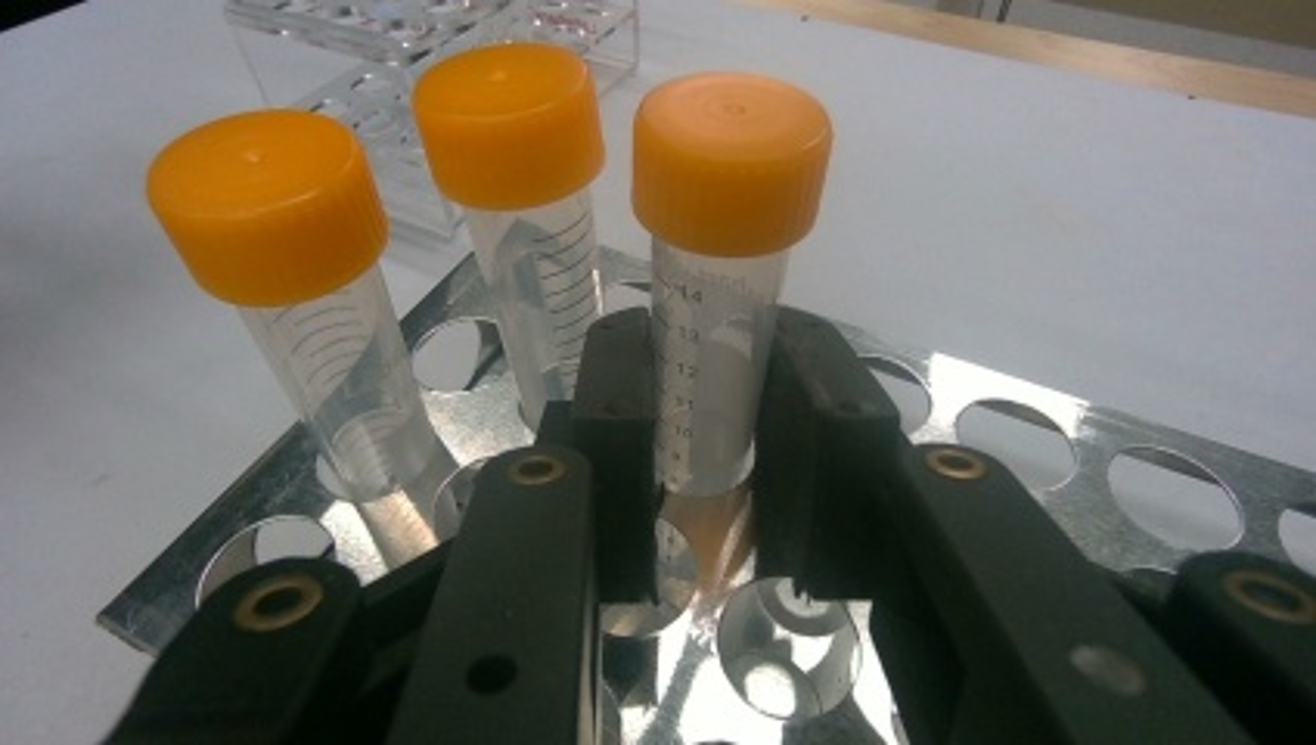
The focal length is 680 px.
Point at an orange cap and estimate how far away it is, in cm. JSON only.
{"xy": [262, 194], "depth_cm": 6.4}
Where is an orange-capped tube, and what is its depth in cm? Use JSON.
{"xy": [504, 107], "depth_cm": 7.2}
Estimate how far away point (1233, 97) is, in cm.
36.7
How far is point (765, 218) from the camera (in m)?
0.062
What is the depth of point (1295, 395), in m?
0.208
